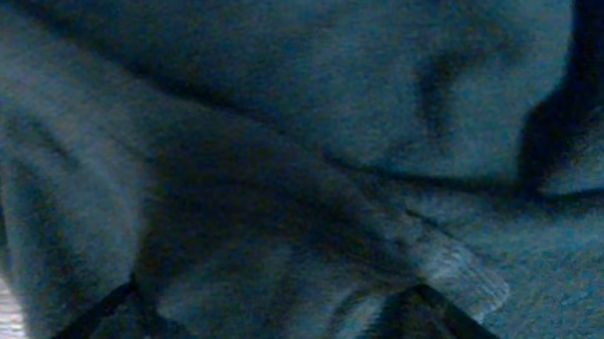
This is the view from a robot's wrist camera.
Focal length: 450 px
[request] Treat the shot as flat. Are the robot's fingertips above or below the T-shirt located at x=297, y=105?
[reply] below
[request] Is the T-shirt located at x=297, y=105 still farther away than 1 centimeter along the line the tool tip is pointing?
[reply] yes
